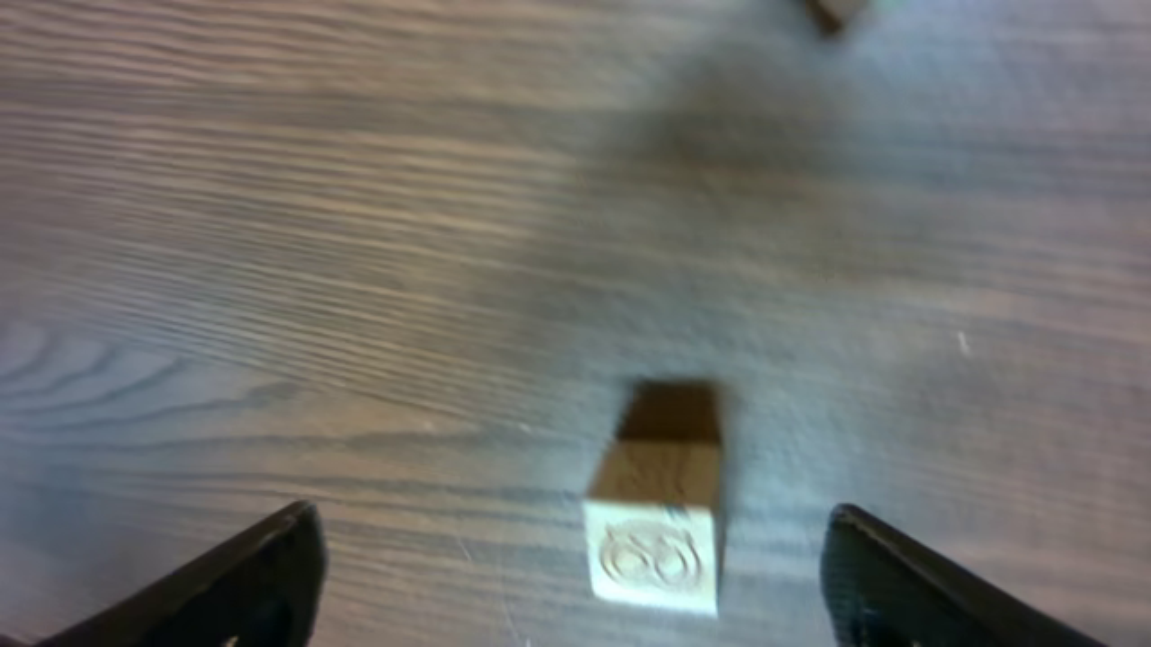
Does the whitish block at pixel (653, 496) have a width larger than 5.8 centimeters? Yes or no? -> no
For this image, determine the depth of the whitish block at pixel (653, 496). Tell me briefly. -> The range from the camera to the whitish block at pixel (653, 496) is 13.3 centimeters.
